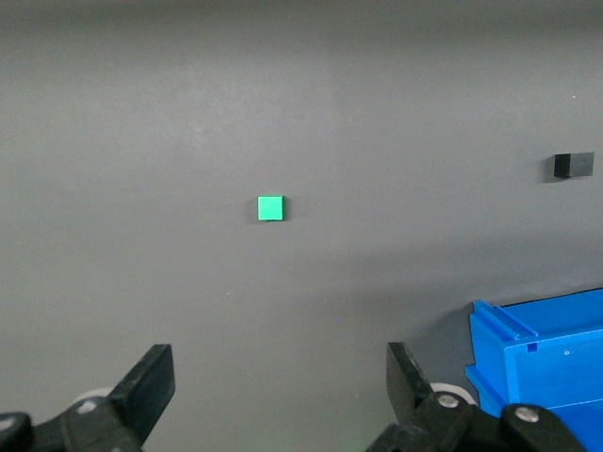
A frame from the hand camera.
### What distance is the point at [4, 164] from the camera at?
573 millimetres

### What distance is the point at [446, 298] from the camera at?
609 millimetres

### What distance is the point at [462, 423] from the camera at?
96 millimetres

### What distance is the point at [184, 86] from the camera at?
555 millimetres

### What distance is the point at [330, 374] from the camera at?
630 millimetres

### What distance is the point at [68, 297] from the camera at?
607 millimetres

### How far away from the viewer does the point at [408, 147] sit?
571 millimetres

